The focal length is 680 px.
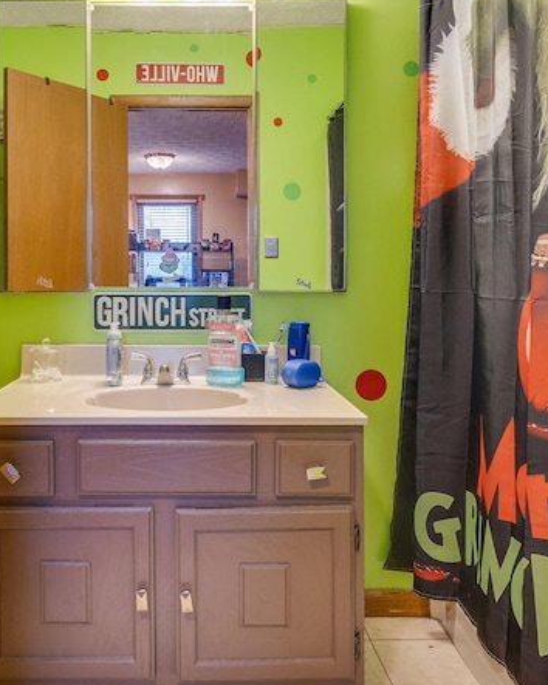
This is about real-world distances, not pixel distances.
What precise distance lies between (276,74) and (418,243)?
66cm

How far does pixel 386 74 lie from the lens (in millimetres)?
2089

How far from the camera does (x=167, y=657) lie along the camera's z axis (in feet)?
5.44

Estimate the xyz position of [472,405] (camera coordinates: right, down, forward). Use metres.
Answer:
(0.51, 0.16, 1.86)

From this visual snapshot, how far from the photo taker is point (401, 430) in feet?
6.97

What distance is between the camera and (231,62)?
1970mm

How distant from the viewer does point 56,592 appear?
160cm

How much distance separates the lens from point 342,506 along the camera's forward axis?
65.9 inches

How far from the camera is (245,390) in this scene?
76.5 inches

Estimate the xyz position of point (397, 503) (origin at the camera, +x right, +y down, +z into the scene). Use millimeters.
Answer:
(361, 477, 2161)

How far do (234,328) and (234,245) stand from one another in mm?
259

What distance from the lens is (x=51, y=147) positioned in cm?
196

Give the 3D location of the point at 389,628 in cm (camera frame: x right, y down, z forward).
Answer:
(34, 86, 220)

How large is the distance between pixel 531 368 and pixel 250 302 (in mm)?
892

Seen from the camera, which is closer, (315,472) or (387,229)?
(315,472)

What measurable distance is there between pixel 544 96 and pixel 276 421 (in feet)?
2.93

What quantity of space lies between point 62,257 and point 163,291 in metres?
0.33

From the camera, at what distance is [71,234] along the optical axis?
201 cm

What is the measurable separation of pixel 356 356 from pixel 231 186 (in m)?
0.66

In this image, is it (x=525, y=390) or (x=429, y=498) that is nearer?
(x=525, y=390)
